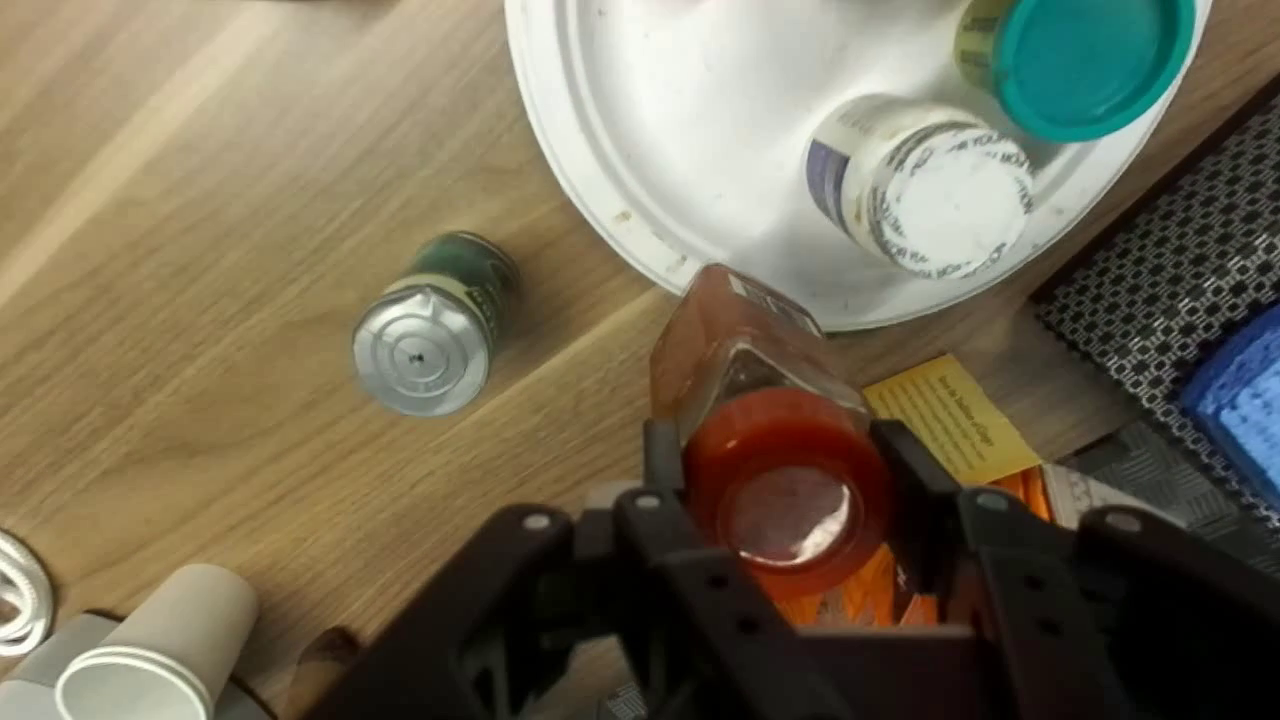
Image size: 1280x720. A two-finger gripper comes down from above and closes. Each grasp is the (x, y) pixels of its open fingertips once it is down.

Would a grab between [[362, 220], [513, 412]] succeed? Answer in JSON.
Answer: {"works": true}

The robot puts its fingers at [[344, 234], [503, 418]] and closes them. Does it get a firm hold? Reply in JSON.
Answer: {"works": true}

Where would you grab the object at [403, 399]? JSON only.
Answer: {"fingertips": [[361, 266], [523, 370]]}

